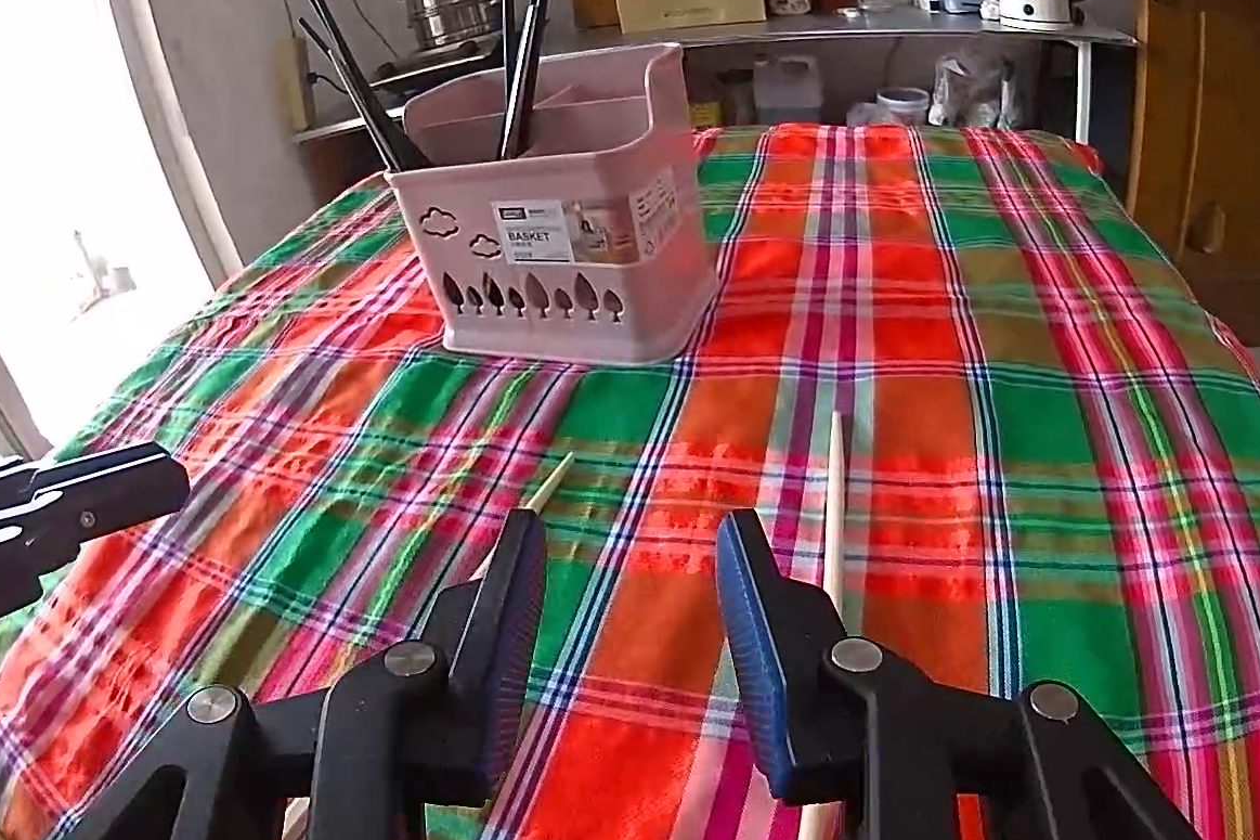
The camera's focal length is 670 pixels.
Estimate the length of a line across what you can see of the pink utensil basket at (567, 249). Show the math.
Actual size ≈ 13.2 cm
Opposite edges: (533, 110), (572, 361)
Apparent size = sqrt((572 - 533)^2 + (361 - 110)^2) = 254 px
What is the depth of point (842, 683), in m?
0.072
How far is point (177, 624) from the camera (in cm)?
23.1
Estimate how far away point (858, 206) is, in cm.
43.9
